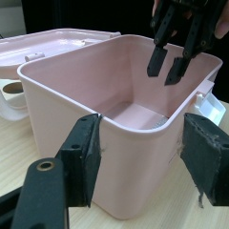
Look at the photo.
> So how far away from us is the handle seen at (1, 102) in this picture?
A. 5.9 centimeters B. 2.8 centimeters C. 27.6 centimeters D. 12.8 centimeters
C. 27.6 centimeters
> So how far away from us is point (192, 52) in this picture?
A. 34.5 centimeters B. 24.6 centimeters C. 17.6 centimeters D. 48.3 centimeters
B. 24.6 centimeters
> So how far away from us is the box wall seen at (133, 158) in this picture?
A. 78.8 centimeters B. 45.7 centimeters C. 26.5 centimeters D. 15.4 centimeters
D. 15.4 centimeters
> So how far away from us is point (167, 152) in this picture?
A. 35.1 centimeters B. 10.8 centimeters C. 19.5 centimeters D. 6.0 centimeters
C. 19.5 centimeters
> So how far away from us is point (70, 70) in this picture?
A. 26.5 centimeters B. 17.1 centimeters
A. 26.5 centimeters
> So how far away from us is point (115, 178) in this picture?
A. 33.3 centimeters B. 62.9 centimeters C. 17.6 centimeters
C. 17.6 centimeters
